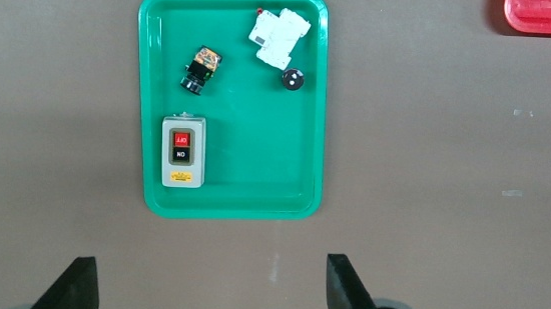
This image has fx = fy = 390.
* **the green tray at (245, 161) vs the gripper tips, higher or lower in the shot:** higher
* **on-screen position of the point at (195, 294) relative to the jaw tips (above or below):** below
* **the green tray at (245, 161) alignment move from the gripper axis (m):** right: 0.021, down: 0.044
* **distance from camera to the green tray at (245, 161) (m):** 0.594
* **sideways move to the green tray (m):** right: 0.021
